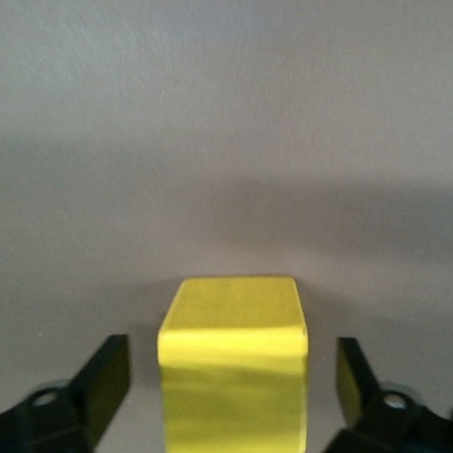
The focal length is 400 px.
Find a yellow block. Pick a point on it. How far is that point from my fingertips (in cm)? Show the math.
Where the fingertips would meet: pixel (236, 351), depth ≈ 16.4 cm
Yellow block: pixel (233, 339), depth ≈ 13.3 cm
Forward = object depth - fingertip depth = 13.3 - 16.4 = -3.1 cm
Right of the fingertips ≈ 0.1 cm
Down from the fingertips ≈ -1.5 cm
Straight-line distance = √(forward² + right² + down²) = √((-3.1)² + 0.1² + (-1.5)²) = 3.4 cm
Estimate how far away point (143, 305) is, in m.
0.182
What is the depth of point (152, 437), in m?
0.195
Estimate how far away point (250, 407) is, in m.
0.135
